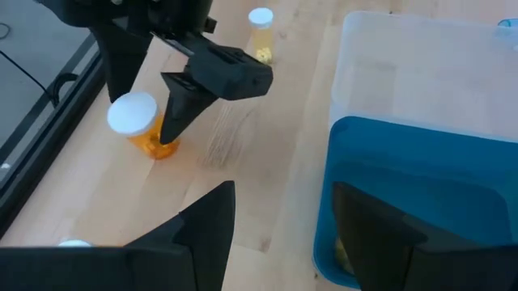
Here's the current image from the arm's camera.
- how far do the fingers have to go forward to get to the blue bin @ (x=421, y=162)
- 129 mm
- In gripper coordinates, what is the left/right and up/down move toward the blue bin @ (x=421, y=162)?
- right 140 mm; down 42 mm
